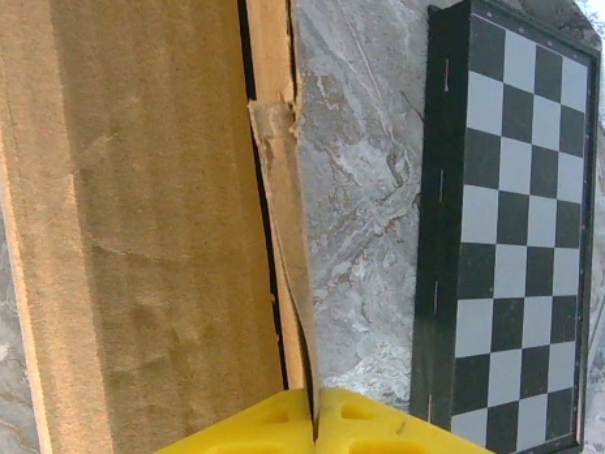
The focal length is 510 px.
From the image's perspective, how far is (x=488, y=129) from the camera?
362 millimetres

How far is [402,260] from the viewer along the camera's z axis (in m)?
0.372

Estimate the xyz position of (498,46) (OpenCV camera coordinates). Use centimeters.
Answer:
(14.3, -13.2, 36.7)

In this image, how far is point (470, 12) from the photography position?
350mm

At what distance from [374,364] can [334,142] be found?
15.7 cm

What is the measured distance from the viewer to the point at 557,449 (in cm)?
42.2

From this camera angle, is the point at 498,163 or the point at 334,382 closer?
the point at 334,382

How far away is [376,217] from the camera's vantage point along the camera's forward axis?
35.8 cm

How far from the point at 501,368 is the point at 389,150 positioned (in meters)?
0.182

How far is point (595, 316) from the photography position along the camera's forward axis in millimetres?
553

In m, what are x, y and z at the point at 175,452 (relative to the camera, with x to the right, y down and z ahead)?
(-0.017, 0.031, 0.070)

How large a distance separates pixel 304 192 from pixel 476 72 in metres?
0.152

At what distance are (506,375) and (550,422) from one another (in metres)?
0.080

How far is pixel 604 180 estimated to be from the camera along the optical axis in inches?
21.43

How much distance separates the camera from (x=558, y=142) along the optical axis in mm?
414

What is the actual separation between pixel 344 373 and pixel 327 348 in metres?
0.024

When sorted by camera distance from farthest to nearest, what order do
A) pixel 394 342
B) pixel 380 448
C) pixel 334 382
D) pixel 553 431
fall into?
pixel 553 431
pixel 394 342
pixel 334 382
pixel 380 448

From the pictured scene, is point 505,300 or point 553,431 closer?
point 505,300

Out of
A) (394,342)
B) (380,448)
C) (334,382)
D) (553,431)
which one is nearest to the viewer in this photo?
(380,448)

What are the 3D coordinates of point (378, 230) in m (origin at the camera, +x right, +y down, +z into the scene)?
(0.054, 0.002, 0.359)

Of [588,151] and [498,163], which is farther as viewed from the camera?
[588,151]

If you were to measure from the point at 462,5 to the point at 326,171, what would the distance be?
6.17 inches

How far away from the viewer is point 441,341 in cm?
35.5
